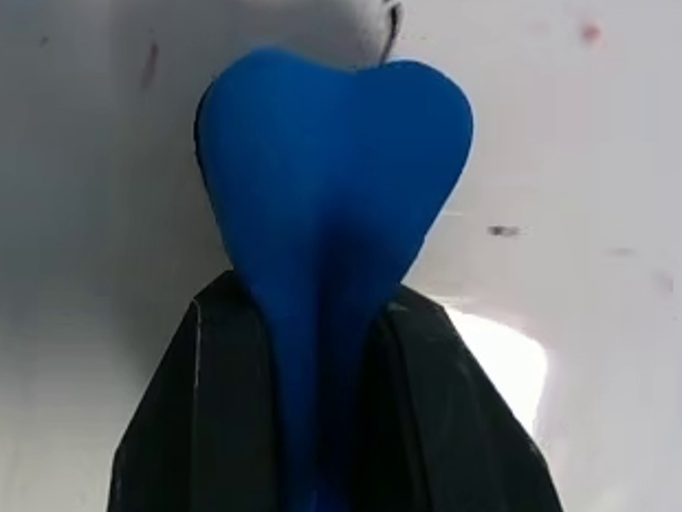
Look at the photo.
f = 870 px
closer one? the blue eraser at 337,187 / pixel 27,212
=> The blue eraser at 337,187 is nearer the lens.
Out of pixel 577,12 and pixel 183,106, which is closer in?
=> Pixel 183,106, it seems.
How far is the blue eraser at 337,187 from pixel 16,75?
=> That's roughly 5.5 cm.
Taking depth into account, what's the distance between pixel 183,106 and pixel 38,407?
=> I'd say 5.7 cm.
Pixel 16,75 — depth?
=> Its depth is about 12.7 cm.
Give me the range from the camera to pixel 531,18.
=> I'd estimate 15.7 cm.
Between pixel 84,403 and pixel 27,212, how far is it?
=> Close to 3.5 cm.
